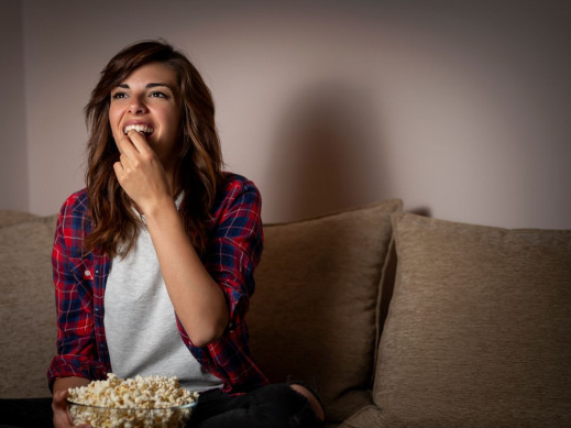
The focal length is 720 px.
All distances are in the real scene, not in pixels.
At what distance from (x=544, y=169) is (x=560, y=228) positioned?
0.55ft

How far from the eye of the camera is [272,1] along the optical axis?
7.55 feet

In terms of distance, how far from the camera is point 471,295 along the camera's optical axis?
166 centimetres

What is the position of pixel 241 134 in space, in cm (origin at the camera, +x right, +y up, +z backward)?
(-15, 26, -238)

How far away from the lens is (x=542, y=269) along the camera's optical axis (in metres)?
1.65

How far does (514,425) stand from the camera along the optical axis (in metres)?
1.57

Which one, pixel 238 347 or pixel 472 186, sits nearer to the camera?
pixel 238 347

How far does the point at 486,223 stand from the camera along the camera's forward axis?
81.7 inches

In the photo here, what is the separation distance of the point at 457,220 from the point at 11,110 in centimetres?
164

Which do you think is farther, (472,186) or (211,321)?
(472,186)

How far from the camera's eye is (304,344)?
6.07 feet

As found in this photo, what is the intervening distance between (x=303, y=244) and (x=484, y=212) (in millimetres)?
550

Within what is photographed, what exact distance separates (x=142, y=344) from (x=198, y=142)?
0.48 metres

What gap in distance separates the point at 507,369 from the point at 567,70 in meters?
0.86

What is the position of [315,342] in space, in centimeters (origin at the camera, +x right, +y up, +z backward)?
(8, -33, -185)

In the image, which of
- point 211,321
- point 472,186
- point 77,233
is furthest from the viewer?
point 472,186

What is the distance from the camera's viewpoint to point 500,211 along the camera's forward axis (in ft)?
6.77

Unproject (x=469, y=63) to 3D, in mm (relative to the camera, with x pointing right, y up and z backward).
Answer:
(522, 428, -2085)

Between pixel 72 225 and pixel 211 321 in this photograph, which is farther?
pixel 72 225

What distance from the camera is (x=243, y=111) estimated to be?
237 centimetres

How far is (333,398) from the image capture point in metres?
1.82

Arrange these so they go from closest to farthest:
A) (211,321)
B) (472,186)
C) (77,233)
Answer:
(211,321)
(77,233)
(472,186)

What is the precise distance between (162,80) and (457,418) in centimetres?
101
